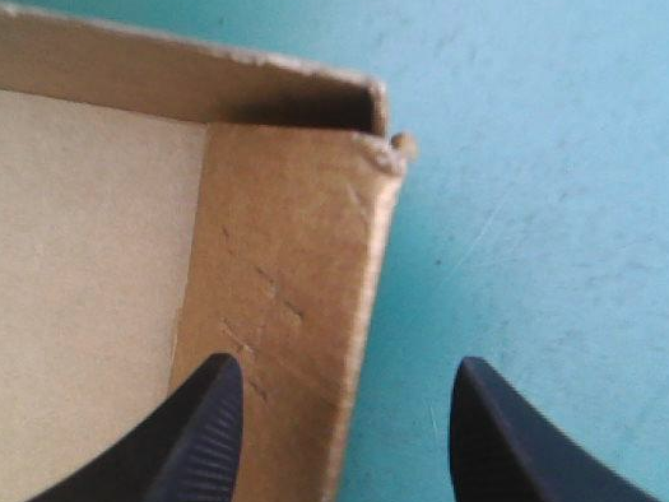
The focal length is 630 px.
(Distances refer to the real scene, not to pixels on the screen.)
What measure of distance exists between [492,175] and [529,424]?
0.133 metres

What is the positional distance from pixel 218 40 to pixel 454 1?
0.263 ft

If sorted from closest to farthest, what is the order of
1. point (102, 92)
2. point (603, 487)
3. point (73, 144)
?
point (603, 487)
point (102, 92)
point (73, 144)

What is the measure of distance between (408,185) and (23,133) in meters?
0.135

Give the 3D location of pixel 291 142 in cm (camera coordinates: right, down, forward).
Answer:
(-1.0, -2.4, 13.9)

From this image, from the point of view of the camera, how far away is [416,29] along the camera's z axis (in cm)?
20.9

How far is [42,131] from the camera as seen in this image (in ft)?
0.722

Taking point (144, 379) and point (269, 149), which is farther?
point (144, 379)

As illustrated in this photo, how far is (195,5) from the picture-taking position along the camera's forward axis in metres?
0.214

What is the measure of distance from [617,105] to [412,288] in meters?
0.091

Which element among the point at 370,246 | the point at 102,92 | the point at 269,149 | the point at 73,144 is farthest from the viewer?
the point at 73,144

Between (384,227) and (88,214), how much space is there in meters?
0.146

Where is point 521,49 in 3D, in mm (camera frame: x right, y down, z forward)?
(62, -67, 207)

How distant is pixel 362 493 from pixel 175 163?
0.135 meters

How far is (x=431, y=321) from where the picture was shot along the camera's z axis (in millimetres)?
221

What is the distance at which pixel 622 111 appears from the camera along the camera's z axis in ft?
0.679

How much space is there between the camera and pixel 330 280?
122 millimetres

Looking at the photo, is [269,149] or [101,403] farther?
[101,403]

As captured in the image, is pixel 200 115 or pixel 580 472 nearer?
pixel 580 472

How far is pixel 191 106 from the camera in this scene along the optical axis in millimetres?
186

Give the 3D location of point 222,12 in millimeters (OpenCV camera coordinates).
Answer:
(-38, -81, 214)

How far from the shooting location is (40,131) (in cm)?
22.0

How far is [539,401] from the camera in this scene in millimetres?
221
